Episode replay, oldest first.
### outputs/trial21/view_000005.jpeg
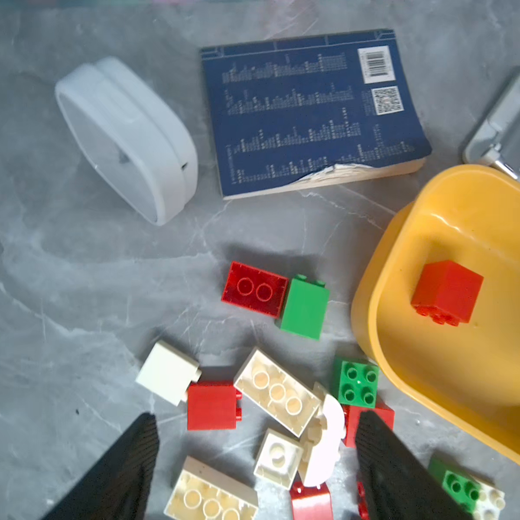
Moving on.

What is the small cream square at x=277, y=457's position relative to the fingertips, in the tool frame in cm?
Right by 1.4 cm; down by 15.6 cm; forward by 8.6 cm.

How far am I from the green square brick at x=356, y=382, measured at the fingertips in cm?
About 16.7 cm.

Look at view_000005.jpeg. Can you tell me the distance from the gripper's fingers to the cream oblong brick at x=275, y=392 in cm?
About 14.2 cm.

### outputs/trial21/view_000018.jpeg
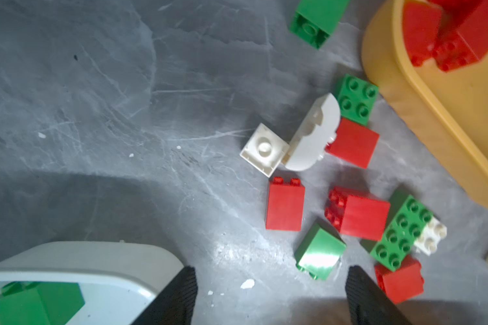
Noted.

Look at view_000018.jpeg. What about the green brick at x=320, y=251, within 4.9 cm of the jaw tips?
No.

